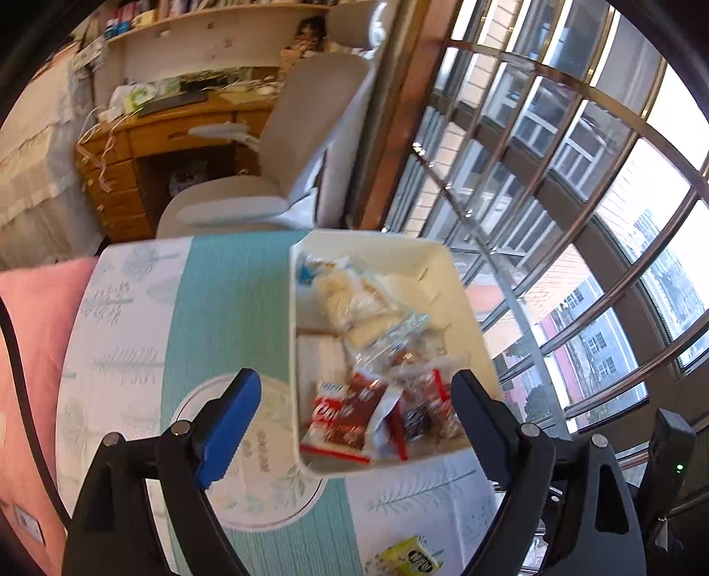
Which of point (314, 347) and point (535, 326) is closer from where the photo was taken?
point (314, 347)

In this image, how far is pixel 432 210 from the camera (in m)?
0.698

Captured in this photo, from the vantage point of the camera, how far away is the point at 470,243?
57.3cm

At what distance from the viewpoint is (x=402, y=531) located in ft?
0.804

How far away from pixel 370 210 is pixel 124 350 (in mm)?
897

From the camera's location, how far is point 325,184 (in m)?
0.985

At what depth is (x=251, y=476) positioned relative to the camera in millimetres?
257

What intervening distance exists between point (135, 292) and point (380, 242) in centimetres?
42.3

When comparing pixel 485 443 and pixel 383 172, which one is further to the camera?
pixel 383 172

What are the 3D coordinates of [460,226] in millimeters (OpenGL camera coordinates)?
(251, 175, -588)

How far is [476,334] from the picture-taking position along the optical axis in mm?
329

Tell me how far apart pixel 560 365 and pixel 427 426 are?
0.272 metres

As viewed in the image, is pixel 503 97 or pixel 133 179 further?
pixel 133 179

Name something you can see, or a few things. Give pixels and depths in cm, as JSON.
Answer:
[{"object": "white bin", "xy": [437, 260], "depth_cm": 42.8}, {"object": "patterned tablecloth", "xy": [222, 301], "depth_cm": 38.5}]

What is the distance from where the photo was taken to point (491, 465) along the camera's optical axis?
7.1 cm

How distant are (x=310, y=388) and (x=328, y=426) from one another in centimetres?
5.1

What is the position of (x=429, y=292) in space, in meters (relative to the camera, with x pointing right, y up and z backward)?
(0.125, 0.014, -0.437)

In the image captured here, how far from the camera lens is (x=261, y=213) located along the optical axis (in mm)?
509
